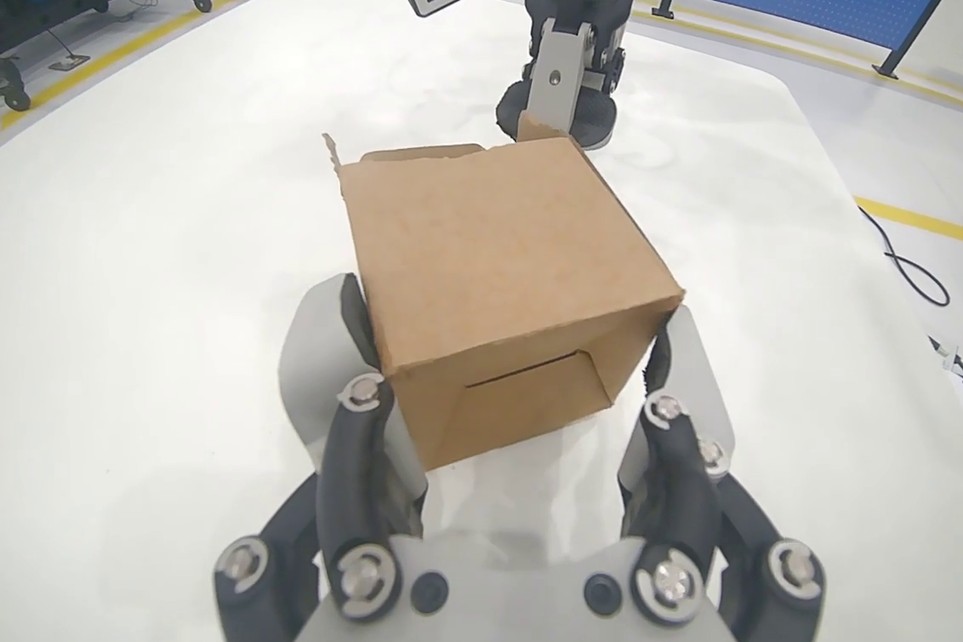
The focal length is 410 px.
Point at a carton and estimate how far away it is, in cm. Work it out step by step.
Position in the image: (503, 258)
Edges: (372, 322), (643, 236)
Span in the image = sqrt((643 - 372)^2 + (322 - 236)^2) = 284 px
Physical span ≈ 8.1 cm
Depth = focal length * physical span / span in the image = 410 * 8.1 / 284 = 11.7 cm
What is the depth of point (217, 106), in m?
0.274
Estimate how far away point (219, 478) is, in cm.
13.8
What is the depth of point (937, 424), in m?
0.201
